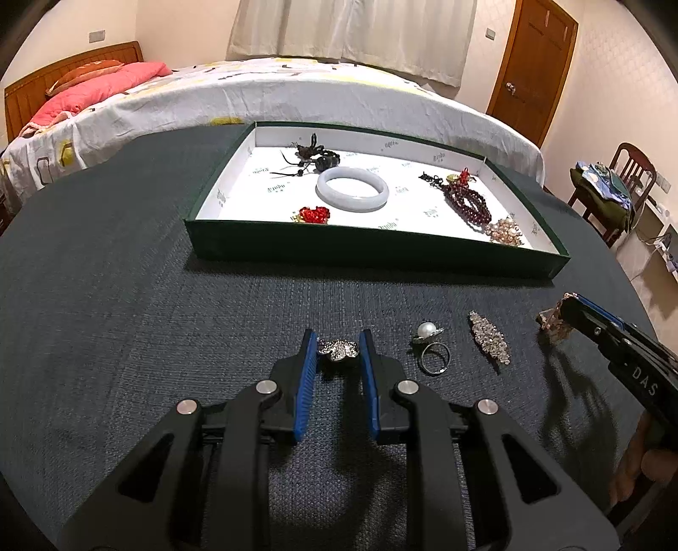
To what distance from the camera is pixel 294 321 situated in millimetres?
144

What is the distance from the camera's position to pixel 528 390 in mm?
126

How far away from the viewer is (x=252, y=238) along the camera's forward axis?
0.148 m

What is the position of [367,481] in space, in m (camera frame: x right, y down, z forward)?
(0.013, 0.094, 0.091)

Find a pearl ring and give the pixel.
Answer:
(428, 336)

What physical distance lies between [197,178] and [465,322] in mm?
280

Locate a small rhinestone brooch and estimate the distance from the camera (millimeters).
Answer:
(339, 350), 126 millimeters

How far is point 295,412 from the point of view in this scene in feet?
0.231

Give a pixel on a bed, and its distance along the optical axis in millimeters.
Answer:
(296, 98), 436 millimeters

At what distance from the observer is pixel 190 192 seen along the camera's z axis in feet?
0.707

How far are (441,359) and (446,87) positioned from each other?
2.165 metres

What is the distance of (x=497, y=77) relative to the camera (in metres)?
1.376

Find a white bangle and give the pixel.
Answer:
(352, 188)

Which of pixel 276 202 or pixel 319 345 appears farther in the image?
pixel 276 202

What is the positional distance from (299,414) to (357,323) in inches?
3.19

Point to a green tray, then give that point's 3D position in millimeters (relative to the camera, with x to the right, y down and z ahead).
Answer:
(373, 251), at (22, -14, 163)

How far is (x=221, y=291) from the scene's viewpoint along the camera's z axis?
5.86 inches

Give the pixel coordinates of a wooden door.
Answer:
[538,63]

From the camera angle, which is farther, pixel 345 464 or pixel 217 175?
pixel 217 175

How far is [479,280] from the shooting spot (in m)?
0.187

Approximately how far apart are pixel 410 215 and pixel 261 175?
152 millimetres

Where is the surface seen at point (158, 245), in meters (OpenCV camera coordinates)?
(-0.138, -0.022, 0.165)

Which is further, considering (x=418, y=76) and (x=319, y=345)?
(x=418, y=76)
